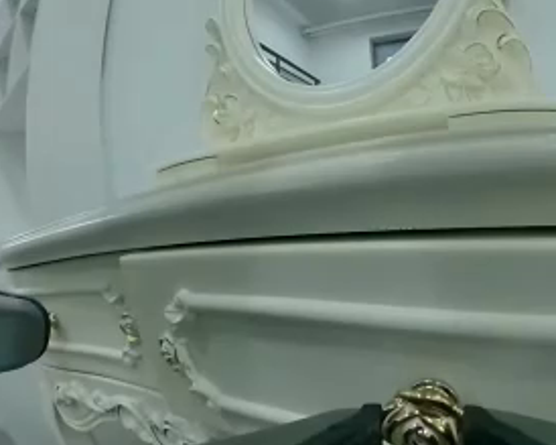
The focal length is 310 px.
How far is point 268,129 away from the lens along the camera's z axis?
2.058 ft

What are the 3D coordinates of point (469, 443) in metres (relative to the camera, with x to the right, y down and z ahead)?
(0.053, 0.071, 0.068)

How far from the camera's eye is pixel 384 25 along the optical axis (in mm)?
522

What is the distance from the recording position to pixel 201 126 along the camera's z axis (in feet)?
2.388

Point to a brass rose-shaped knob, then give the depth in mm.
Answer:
(425, 425), 80 mm

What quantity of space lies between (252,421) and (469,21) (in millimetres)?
582

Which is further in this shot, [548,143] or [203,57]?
[203,57]

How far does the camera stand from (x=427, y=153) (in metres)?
0.084

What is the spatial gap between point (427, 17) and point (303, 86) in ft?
0.859

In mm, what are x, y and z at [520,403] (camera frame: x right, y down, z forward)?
(78, 64, 72)

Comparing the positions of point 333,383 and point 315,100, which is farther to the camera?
point 315,100

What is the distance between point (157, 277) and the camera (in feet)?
0.612

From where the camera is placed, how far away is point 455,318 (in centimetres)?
8.6

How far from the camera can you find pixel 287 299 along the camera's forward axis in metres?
0.129

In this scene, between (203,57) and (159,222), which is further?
(203,57)

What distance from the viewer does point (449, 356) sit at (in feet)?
0.289

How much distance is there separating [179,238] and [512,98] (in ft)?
1.577

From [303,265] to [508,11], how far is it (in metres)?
0.553
